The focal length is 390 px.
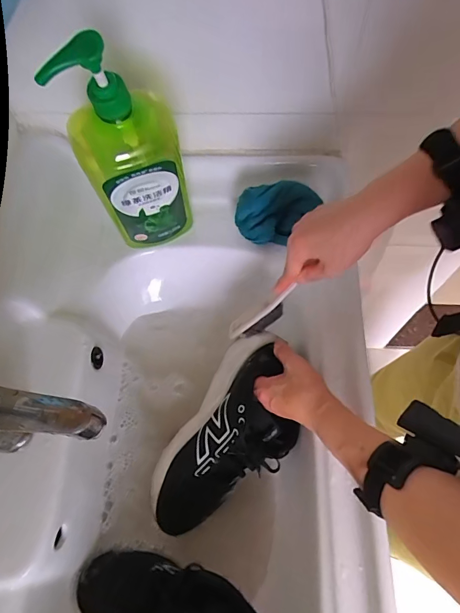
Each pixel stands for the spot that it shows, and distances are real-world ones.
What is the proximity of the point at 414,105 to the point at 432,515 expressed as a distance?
50.6cm

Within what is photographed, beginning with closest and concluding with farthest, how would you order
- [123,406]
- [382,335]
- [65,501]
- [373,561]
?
[373,561] → [65,501] → [123,406] → [382,335]

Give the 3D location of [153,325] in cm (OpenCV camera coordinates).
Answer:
(-12.1, 3.0, 62.6)

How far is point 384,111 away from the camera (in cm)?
54.8

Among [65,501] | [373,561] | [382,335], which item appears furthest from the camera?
[382,335]

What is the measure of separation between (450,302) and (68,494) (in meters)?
1.452

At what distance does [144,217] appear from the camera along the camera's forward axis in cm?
50.1

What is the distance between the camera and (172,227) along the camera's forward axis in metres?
0.554

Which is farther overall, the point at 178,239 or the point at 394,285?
the point at 394,285

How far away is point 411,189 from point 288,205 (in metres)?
0.217

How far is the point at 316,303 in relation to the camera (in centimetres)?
51.8

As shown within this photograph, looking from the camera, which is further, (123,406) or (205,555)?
(123,406)

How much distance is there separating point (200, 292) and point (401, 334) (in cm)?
98.5

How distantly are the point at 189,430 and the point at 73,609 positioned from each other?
235 mm

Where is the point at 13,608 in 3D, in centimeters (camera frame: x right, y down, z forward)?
(-21.8, 30.5, 39.8)

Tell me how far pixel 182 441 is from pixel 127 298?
0.766 feet

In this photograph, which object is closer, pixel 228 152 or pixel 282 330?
pixel 282 330

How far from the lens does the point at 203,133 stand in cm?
58.1

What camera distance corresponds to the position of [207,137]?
1.923ft

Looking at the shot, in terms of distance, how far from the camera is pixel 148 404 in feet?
1.855

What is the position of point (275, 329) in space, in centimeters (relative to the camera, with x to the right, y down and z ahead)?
(6.1, 3.0, 52.6)

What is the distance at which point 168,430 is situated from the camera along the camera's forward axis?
54.7cm

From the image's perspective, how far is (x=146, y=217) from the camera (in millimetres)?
501
